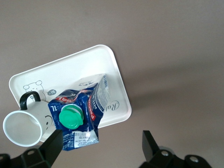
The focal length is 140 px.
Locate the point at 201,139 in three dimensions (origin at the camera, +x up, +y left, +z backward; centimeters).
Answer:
(-16.6, -26.5, -40.2)

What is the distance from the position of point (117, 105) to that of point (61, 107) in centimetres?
21.6

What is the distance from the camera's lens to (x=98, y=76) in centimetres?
33.9

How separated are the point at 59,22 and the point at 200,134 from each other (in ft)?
1.655

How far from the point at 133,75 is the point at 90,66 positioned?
0.386 feet

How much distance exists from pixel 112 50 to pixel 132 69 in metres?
0.074

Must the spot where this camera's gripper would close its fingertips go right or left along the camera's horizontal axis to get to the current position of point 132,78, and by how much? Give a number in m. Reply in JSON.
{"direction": "right", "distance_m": 0.063}

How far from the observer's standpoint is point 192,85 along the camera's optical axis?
0.365 m

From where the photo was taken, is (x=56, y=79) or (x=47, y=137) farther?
(x=47, y=137)

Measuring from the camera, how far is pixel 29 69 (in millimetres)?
376

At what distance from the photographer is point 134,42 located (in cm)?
34.6

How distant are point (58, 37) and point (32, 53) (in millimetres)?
86

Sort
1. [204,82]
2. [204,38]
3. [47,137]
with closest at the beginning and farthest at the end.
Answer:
[204,38]
[204,82]
[47,137]

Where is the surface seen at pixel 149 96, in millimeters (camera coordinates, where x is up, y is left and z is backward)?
(-34, -102, -378)

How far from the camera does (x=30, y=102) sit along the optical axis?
398 millimetres

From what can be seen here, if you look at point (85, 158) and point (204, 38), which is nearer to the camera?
point (204, 38)

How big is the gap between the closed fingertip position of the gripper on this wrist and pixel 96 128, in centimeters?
4.3

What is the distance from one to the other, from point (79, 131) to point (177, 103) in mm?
297

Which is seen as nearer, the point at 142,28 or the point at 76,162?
the point at 142,28

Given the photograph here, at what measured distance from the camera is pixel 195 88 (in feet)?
1.203

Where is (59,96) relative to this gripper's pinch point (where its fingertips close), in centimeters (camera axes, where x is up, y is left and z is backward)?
(4.0, 7.6, -5.6)

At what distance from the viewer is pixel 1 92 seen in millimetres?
396

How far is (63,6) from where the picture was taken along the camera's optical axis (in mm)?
334

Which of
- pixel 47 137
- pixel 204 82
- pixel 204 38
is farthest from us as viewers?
pixel 47 137

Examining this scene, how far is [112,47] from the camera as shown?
1.153ft

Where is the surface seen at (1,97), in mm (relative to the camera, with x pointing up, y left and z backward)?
(-40, 333, -401)

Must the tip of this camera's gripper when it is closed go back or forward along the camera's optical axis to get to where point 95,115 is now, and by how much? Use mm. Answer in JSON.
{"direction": "forward", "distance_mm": 66}
